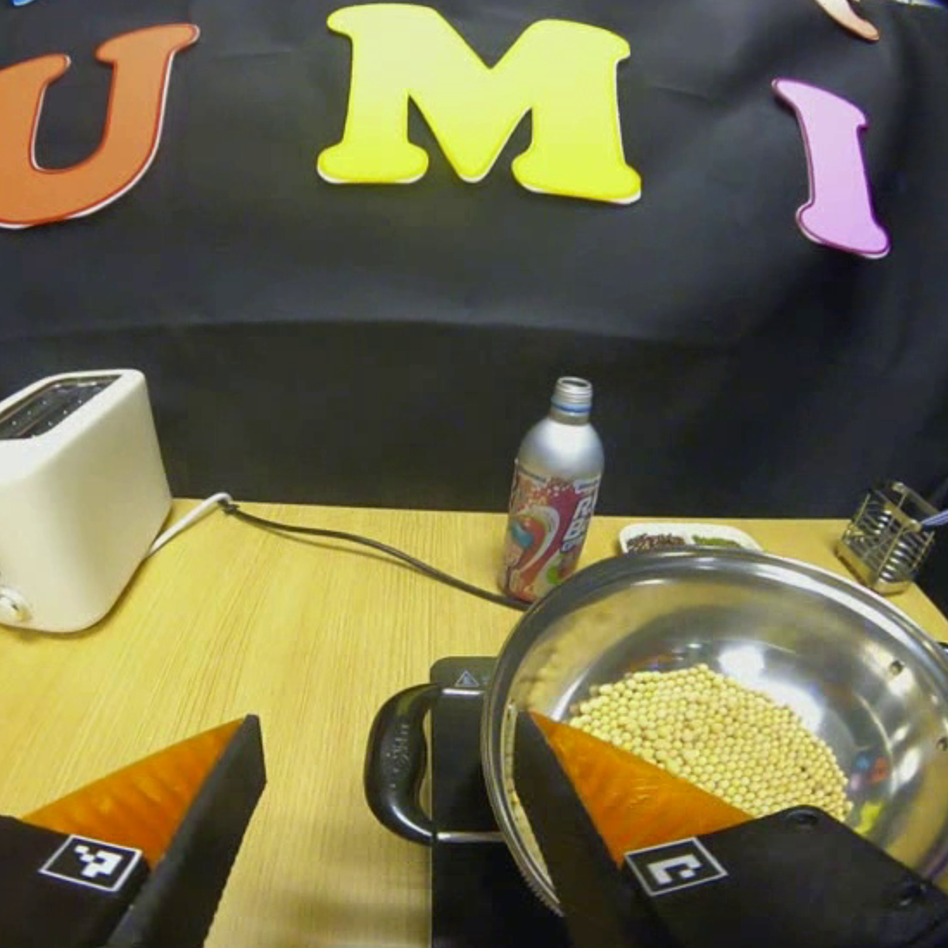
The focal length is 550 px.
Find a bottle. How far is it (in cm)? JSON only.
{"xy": [558, 456], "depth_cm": 35.8}
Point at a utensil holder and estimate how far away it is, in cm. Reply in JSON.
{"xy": [881, 520], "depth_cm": 42.5}
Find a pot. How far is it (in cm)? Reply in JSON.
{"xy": [734, 612], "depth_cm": 27.9}
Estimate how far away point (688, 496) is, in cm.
68.8
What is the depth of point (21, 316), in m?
0.524
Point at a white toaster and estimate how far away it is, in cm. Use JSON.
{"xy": [44, 486], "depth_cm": 30.0}
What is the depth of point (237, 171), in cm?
48.2
